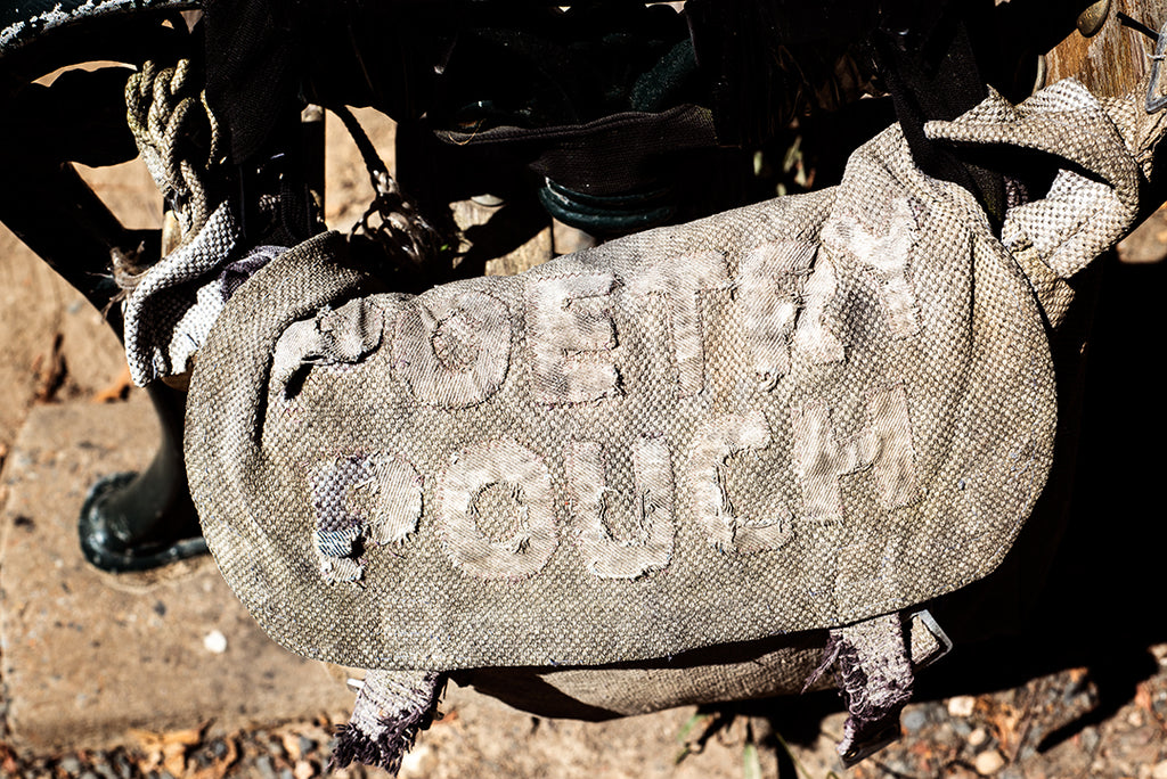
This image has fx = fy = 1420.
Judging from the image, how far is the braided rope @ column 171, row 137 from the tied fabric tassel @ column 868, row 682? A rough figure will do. About 40 cm
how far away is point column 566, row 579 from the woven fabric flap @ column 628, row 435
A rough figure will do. About 7 cm
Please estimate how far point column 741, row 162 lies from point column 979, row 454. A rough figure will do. About 23 cm
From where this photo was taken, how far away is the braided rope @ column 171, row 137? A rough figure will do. About 64 cm
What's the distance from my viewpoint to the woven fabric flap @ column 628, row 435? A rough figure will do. About 60 cm
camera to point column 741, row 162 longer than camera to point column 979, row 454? Yep
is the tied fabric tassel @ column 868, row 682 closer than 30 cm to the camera Nope
